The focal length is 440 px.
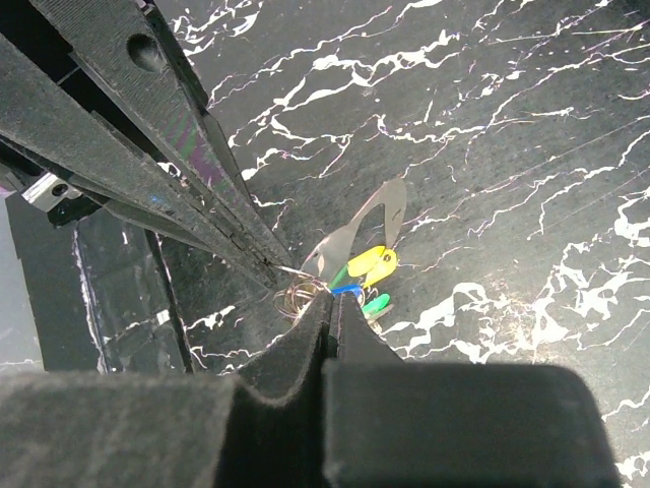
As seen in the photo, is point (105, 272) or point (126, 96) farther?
point (105, 272)

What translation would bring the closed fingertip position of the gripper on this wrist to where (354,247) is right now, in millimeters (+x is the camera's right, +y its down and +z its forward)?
(19, -16, 171)

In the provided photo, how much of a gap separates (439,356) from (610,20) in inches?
10.56

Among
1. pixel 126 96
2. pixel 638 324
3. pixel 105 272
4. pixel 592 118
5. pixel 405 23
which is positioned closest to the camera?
pixel 126 96

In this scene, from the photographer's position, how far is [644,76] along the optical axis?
28.6 centimetres

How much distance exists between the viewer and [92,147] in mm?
121

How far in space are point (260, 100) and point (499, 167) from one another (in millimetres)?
199

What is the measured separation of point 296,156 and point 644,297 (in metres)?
0.260

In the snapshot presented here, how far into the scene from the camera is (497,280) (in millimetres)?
286

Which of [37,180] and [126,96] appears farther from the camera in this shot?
[37,180]

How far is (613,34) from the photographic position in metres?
0.298

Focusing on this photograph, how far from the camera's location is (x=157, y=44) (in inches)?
4.76

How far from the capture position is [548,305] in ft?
0.897

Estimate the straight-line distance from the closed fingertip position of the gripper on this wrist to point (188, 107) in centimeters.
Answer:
7.4

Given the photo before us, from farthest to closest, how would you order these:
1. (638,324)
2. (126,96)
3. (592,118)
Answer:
(592,118) → (638,324) → (126,96)

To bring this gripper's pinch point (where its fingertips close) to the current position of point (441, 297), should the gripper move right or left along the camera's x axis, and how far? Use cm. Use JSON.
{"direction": "right", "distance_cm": 7.6}

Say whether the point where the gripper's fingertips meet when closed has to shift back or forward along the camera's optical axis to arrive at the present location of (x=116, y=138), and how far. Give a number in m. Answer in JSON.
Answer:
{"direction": "back", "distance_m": 0.026}

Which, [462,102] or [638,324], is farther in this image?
[462,102]

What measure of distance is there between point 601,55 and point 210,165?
0.303 m

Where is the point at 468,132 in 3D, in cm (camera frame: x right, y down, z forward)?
(10.5, -8.1, 31.3)

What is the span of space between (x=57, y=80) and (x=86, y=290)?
0.296m

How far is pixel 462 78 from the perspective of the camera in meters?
0.323

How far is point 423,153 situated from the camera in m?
0.320

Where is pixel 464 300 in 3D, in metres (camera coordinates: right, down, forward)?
(0.094, 0.038, 0.290)

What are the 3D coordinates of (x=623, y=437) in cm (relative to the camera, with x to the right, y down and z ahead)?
(17.8, 11.5, 24.6)

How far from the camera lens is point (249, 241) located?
0.475 feet

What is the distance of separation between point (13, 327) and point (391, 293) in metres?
0.326
